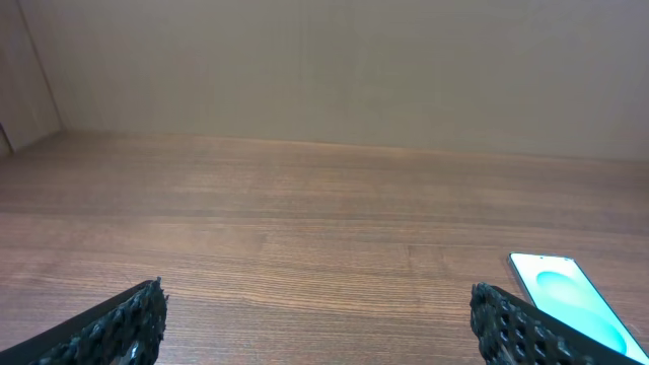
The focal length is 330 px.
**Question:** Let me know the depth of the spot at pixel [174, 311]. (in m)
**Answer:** 0.288 metres.

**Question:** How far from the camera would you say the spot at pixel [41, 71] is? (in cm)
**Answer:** 58.8 centimetres.

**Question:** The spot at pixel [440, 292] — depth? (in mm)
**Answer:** 320 millimetres.

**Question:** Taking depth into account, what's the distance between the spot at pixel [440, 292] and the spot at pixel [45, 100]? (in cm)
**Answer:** 73.7 centimetres.

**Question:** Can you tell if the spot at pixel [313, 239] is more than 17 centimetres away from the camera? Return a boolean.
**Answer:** True

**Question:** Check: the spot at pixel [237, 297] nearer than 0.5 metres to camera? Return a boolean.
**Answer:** True

